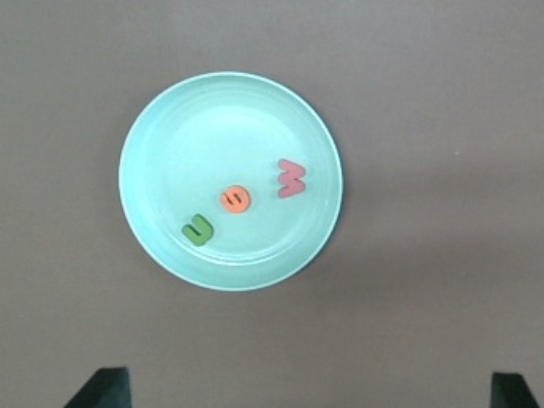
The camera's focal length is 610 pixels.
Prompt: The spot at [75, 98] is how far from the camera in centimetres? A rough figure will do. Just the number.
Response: 58

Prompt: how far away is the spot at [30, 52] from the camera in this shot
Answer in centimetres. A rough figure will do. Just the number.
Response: 58

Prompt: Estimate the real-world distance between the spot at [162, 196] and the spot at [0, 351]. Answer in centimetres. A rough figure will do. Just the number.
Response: 23

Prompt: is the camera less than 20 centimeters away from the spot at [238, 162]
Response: no

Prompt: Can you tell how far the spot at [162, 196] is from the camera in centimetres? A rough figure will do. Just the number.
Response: 58

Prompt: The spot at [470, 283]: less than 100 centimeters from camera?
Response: yes

